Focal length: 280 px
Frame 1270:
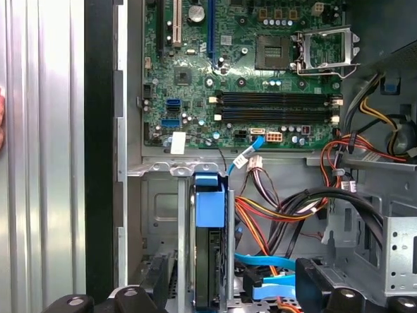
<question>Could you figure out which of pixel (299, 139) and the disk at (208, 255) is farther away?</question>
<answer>Pixel (299, 139).</answer>
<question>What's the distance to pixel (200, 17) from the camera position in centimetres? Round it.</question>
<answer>33 cm.</answer>
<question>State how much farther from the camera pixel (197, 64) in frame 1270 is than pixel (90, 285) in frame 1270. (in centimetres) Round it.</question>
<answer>15 cm.</answer>
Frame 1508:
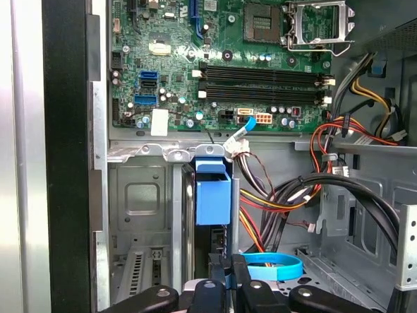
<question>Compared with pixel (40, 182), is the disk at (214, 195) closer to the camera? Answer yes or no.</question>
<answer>Yes.</answer>
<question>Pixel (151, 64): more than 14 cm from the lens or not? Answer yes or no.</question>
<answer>Yes.</answer>
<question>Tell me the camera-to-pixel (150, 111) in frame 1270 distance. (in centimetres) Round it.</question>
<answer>34 cm.</answer>
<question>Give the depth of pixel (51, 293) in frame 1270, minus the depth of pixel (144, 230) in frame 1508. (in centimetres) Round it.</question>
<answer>5 cm.</answer>
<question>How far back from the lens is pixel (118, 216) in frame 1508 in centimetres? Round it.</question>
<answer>31 cm.</answer>
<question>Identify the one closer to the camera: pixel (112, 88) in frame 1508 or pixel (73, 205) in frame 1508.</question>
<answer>Pixel (73, 205) in frame 1508.</answer>
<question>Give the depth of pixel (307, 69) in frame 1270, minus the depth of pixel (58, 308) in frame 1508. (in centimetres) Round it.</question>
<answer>19 cm.</answer>
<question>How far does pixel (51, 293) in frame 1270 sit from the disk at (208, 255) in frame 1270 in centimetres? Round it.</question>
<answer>28 cm.</answer>
